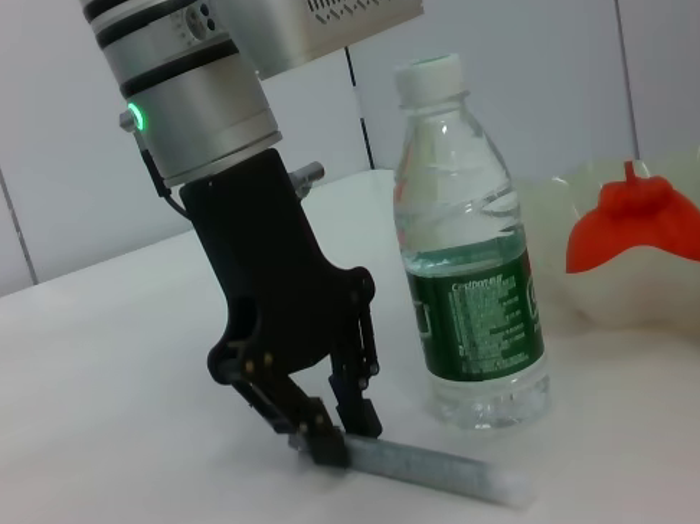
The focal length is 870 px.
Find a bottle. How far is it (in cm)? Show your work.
Position in the image: (457, 208)
Edge pixels: (427, 59), (497, 427)
Span in pixels = sqrt((497 - 427)^2 + (427 - 59)^2) = 375 px
True span ≈ 18.1 cm
Depth = focal length * true span / span in pixels = 870 * 18.1 / 375 = 42.0 cm
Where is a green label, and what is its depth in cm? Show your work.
Position in the image: (477, 318)
Edge pixels: (421, 332), (536, 310)
Span in pixels = sqrt((536 - 421)^2 + (332 - 310)^2) = 117 px
True span ≈ 5.6 cm
Depth = focal length * true span / span in pixels = 870 * 5.6 / 117 = 41.6 cm
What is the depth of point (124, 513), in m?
0.43
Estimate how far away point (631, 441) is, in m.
0.39
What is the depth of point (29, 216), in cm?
88.2
